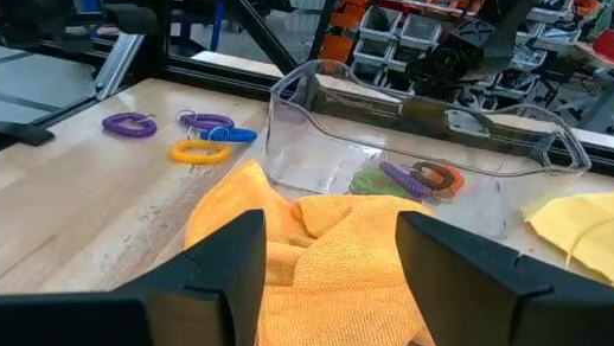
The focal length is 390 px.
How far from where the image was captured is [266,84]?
0.567 m

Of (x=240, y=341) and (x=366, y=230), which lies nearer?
(x=240, y=341)

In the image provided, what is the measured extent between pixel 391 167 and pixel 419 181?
29 millimetres

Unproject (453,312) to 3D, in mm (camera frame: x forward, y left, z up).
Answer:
(78, -29, -28)

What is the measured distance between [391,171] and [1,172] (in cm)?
33.6

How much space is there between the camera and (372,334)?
0.239 metres

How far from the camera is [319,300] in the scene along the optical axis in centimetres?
25.1

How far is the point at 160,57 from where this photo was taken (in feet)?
1.728

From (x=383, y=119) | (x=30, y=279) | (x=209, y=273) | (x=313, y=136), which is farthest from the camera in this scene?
(x=383, y=119)

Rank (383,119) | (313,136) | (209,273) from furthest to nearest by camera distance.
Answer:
(383,119) → (313,136) → (209,273)

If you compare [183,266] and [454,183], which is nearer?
[183,266]

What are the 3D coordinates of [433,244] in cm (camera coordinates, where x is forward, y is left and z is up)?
(8.4, -2.7, -1.5)

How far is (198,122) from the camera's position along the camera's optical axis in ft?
1.493

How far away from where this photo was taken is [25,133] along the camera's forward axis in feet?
1.172

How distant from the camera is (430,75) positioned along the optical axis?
0.487 m

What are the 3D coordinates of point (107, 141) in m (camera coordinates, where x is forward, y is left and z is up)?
(0.385, 0.208, 0.033)

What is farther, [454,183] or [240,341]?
[454,183]

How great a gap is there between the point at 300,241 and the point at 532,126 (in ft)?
0.956

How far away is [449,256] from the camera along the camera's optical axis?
78mm

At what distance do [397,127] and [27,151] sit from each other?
1.280ft

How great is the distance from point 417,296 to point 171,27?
535 millimetres

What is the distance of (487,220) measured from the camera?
36.4cm

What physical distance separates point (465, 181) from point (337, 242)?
13.7 centimetres
